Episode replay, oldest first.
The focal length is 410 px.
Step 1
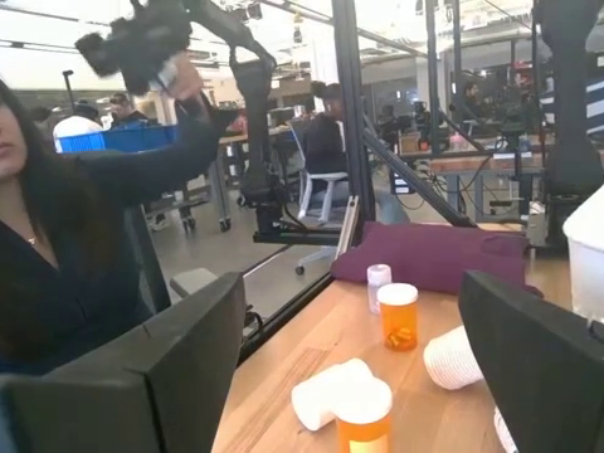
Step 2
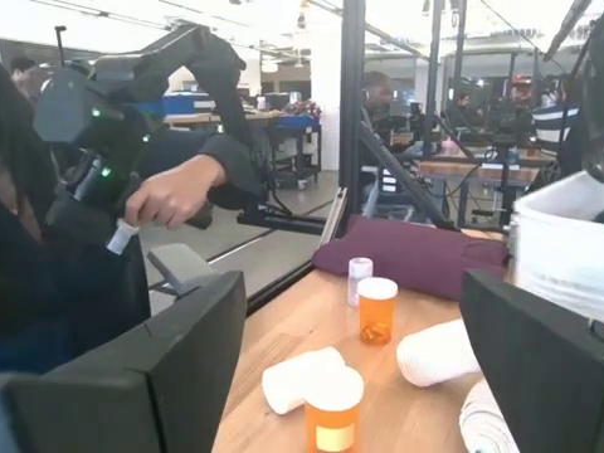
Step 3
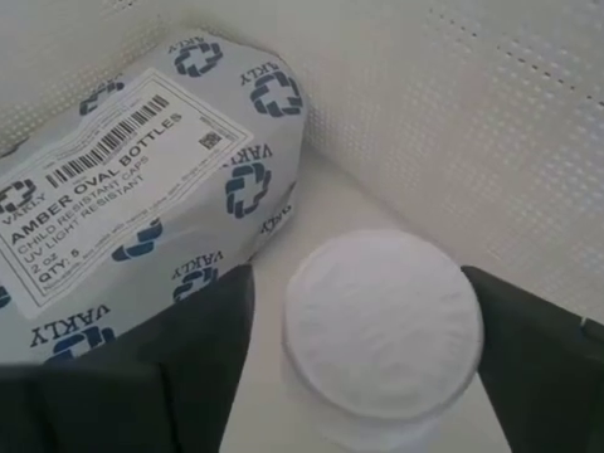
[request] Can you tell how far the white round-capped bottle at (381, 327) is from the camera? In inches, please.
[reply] Close to 3.8 in.
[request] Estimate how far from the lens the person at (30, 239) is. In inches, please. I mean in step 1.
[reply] Looks like 22.1 in.
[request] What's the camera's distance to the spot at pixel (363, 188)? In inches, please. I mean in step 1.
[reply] Its depth is about 31.0 in.
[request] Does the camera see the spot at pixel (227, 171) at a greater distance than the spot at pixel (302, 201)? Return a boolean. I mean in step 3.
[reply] False
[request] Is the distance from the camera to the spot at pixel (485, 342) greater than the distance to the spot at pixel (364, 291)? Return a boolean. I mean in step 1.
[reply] False
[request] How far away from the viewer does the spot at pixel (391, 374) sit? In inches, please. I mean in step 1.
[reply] Roughly 16.7 in from the viewpoint.
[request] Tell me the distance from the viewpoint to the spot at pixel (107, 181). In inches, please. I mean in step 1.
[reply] About 25.3 in from the camera.
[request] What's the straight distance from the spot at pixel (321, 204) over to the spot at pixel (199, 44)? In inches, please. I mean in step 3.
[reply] roughly 4.4 in
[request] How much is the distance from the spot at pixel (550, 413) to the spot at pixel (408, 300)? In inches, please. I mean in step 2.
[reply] Roughly 20.3 in in a straight line.
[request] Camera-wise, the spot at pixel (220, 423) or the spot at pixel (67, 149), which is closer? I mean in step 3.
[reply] Going with the spot at pixel (220, 423).
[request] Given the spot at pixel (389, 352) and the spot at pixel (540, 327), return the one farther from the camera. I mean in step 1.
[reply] the spot at pixel (389, 352)
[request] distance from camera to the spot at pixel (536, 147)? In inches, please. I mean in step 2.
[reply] It's about 71.8 in away.
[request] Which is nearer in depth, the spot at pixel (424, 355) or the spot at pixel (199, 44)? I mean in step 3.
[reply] The spot at pixel (424, 355) is in front.
